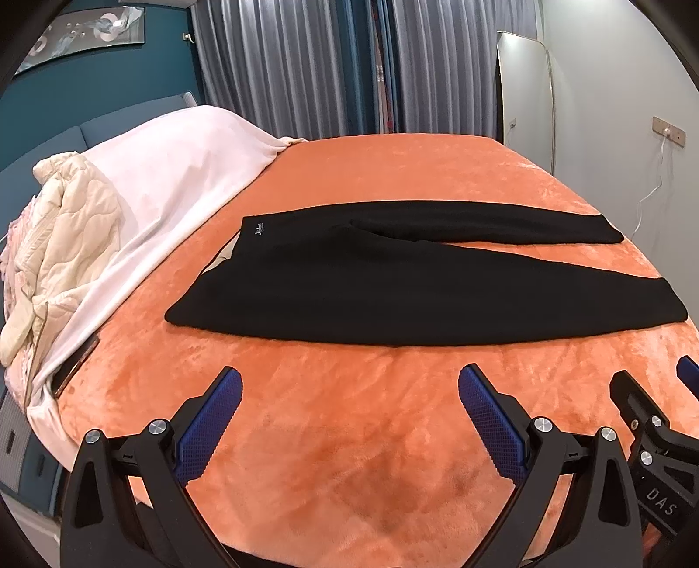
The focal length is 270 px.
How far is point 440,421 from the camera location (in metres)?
0.229

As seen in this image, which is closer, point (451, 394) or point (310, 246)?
point (451, 394)

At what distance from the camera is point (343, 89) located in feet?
5.335

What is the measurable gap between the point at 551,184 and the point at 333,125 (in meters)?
1.700

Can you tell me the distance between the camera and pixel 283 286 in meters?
0.392

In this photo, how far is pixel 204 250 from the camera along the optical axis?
545 millimetres

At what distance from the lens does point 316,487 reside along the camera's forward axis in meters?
0.192

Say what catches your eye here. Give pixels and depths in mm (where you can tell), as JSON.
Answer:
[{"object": "plush orange blanket", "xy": [350, 415], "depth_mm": 246}, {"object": "white sheet", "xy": [175, 175], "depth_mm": 624}, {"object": "small pale logo", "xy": [261, 228], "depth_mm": 572}, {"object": "cream quilted comforter", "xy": [66, 236]}]

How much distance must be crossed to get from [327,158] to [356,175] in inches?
13.21

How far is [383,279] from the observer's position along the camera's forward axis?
0.382m

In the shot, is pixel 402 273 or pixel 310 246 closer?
pixel 402 273

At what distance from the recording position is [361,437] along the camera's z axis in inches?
8.95

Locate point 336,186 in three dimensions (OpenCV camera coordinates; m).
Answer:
(-0.044, -0.305, 0.732)

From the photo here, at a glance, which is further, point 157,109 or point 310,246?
point 157,109

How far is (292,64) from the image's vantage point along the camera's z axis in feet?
4.936

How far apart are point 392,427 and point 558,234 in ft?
1.625

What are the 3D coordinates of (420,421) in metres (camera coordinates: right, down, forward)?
(0.065, 0.121, 0.232)

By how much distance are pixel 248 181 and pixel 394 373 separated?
88.8 centimetres
